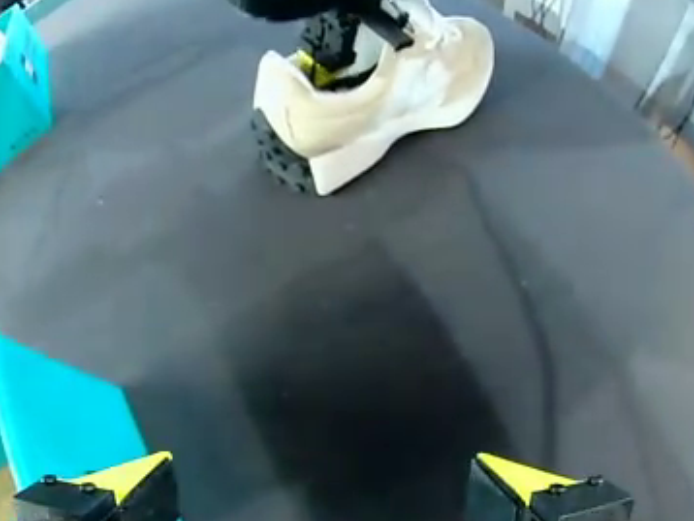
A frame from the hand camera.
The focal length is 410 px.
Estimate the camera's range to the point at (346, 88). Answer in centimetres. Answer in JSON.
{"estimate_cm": 31.9}
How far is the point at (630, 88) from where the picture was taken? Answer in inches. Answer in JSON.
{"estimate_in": 25.8}
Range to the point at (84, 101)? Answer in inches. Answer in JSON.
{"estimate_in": 18.4}
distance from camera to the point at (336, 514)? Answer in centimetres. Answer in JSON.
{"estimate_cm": 23.5}
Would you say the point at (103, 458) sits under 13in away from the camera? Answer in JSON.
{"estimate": true}
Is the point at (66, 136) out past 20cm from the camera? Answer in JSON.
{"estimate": true}
